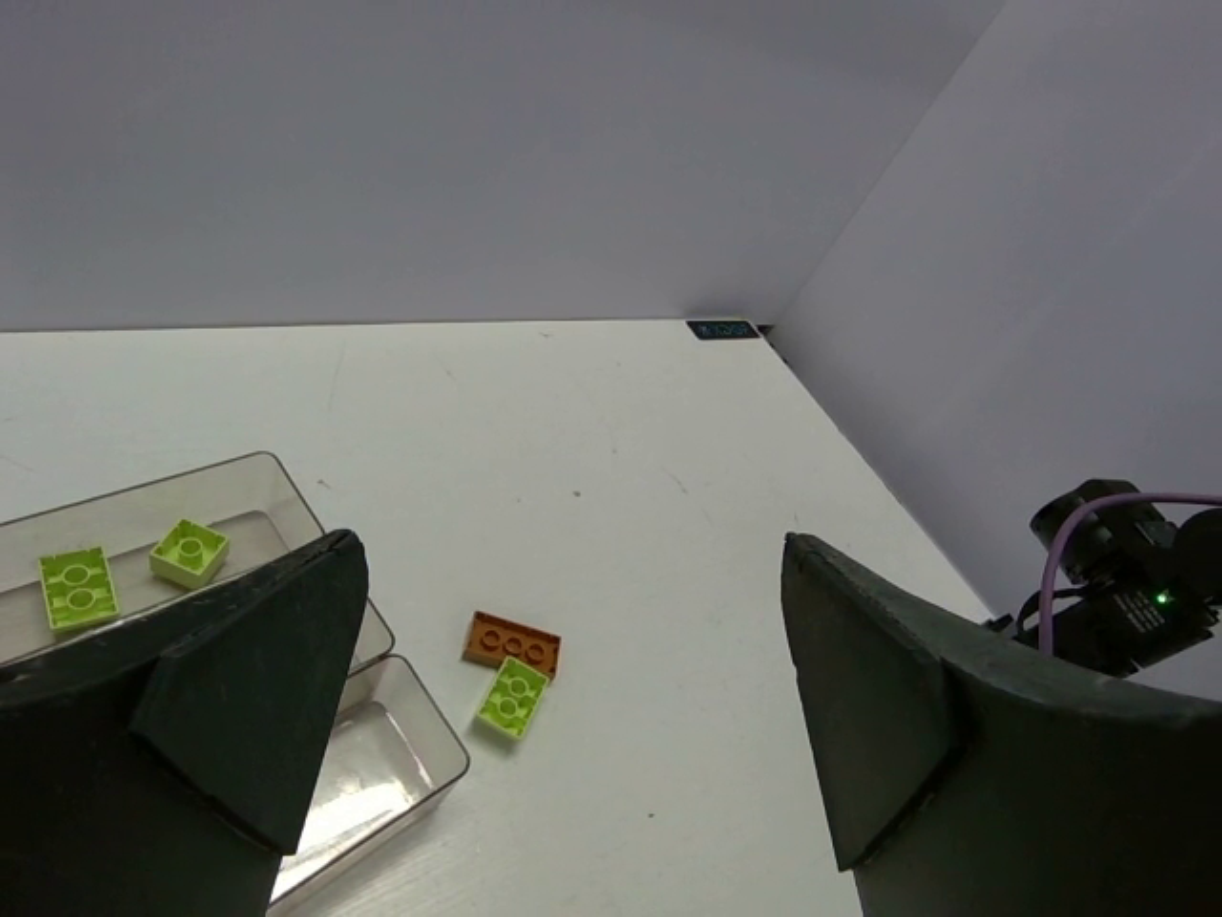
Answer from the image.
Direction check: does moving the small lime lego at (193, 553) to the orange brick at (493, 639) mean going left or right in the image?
Right.
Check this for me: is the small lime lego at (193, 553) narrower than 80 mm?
Yes.
